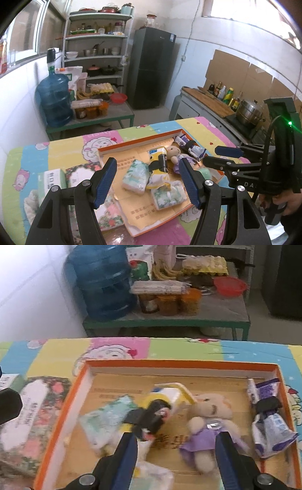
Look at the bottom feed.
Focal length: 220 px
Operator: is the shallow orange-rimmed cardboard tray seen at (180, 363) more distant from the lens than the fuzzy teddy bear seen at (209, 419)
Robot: yep
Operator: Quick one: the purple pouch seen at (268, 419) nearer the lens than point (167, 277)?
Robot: yep
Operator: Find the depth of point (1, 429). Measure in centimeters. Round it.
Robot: It's about 25 cm away.
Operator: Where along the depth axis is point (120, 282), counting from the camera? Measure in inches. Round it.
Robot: About 38 in.
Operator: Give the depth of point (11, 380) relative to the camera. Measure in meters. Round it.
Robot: Maybe 0.30 m.
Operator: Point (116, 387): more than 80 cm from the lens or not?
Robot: nope
